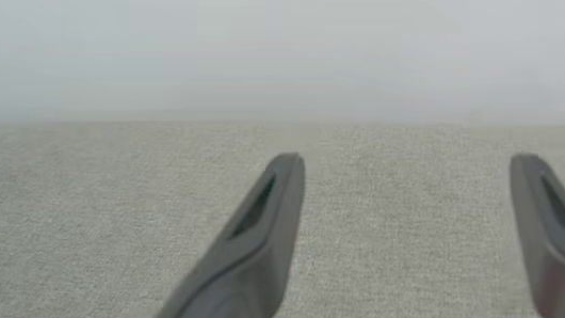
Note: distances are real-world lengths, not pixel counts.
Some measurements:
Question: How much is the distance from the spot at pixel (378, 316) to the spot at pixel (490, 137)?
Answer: It comes to 21.1 cm.

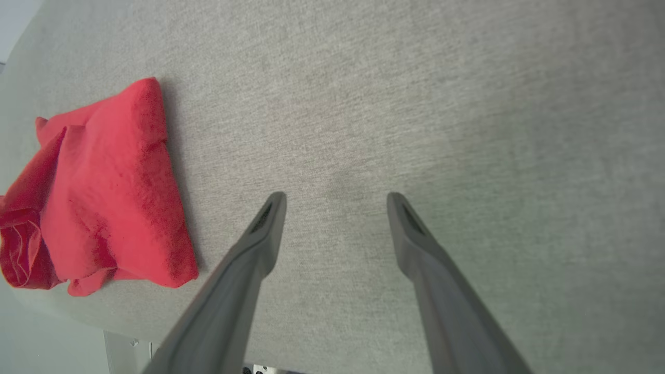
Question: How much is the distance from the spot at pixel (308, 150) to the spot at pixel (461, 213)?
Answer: It comes to 8.2 cm.

